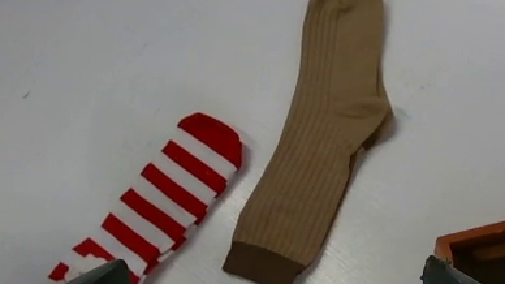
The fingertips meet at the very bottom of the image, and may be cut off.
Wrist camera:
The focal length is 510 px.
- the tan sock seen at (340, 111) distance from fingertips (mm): 334
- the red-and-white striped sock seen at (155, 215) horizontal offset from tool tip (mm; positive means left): 121
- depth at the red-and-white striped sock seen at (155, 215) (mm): 469
